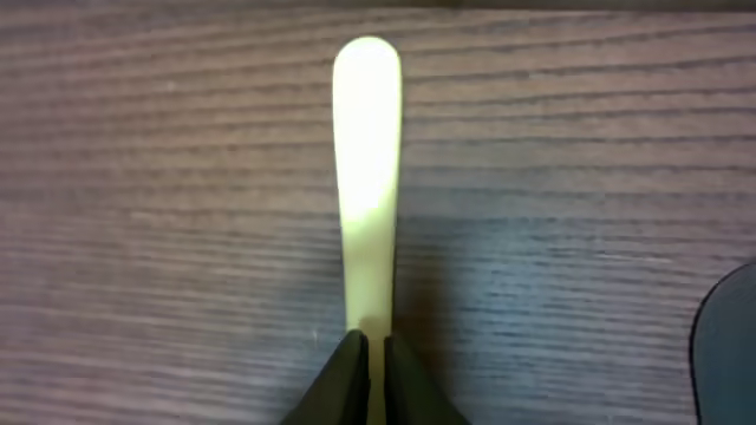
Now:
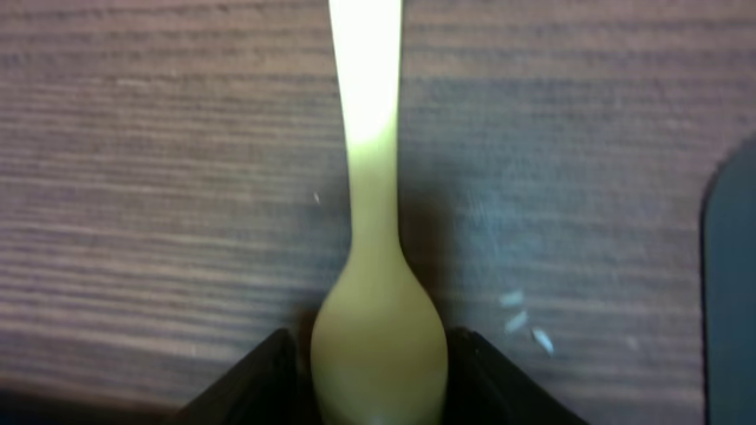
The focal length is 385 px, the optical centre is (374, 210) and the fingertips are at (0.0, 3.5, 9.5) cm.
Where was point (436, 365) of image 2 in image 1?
out of view
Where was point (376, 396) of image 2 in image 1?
out of view
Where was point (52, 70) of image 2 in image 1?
[73, 203]
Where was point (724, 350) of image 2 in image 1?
out of view
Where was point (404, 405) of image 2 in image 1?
out of view
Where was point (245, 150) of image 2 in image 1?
[247, 283]
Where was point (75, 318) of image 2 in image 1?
out of view
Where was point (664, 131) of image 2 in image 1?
[644, 267]
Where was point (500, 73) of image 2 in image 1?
[487, 212]
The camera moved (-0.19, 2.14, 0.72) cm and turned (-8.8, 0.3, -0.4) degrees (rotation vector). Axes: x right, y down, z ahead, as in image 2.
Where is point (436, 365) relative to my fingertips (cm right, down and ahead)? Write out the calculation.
Same point in image 1: out of view, so can't triangulate
Depth ≈ 8.7 cm
Right of the camera = (x - centre x) · depth / focal length = (436 - 374) · 8.7 / 385 = 1.4 cm
Down from the camera = (y - centre y) · depth / focal length = (365 - 210) · 8.7 / 385 = 3.5 cm
From the fingertips = (right, down, depth) - fingertips = (1.4, 3.5, 8.7) - (0.0, 3.5, 9.5) = (1.4, 0.0, -0.8) cm
Would closing now pinch that exact spot? yes
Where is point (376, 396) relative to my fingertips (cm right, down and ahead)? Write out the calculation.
Same point in image 1: out of view, so can't triangulate
Depth ≈ 8.3 cm
Right of the camera = (x - centre x) · depth / focal length = (376 - 374) · 8.3 / 385 = 0.0 cm
Down from the camera = (y - centre y) · depth / focal length = (396 - 210) · 8.3 / 385 = 4.0 cm
From the fingertips = (right, down, depth) - fingertips = (0.0, 4.0, 8.3) - (0.0, 3.5, 9.5) = (0.0, 0.5, -1.2) cm
Would closing now pinch that exact spot? yes
